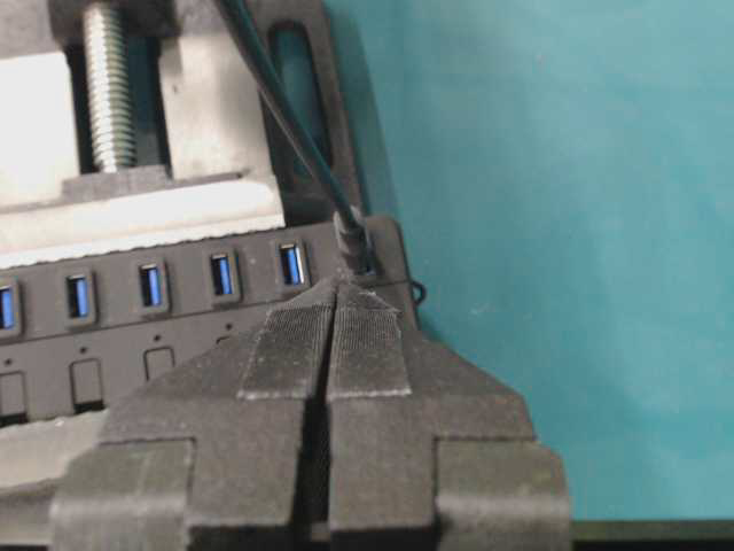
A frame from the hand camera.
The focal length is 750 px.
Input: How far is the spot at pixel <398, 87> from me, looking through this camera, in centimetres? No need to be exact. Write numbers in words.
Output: thirty centimetres
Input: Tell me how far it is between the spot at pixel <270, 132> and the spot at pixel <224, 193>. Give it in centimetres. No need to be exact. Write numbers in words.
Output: five centimetres
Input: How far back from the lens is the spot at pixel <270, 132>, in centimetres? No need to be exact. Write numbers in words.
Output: twenty-seven centimetres
